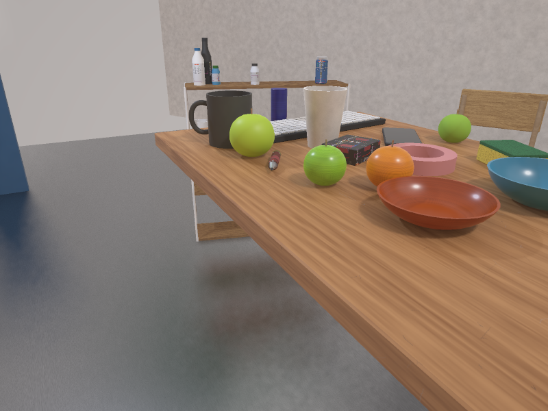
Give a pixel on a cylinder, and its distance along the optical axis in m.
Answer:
[279, 103], 0.956 m

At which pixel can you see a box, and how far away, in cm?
(355,148), 67.6 cm

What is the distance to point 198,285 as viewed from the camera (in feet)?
6.426

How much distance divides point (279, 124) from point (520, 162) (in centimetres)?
48.8

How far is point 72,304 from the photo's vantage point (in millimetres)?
1816

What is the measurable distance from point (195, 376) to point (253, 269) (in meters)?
0.733

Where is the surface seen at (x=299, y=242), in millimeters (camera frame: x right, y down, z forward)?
(27, 40, 427)

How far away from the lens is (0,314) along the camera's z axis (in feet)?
5.750

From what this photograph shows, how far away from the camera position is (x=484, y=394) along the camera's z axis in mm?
248

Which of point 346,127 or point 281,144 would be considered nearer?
point 281,144

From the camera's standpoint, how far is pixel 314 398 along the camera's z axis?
53.27 inches

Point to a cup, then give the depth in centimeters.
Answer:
[323,113], 73.6 centimeters

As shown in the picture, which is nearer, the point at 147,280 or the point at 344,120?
the point at 344,120

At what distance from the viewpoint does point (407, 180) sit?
0.533m

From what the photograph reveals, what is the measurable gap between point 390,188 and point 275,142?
1.135 ft

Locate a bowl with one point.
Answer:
[437, 201]

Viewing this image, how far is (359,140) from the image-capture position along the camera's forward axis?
0.724 m

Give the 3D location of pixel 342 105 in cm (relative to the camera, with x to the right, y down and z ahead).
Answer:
(12.8, -18.7, 74.6)

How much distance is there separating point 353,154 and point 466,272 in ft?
1.102

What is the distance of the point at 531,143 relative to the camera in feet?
7.087
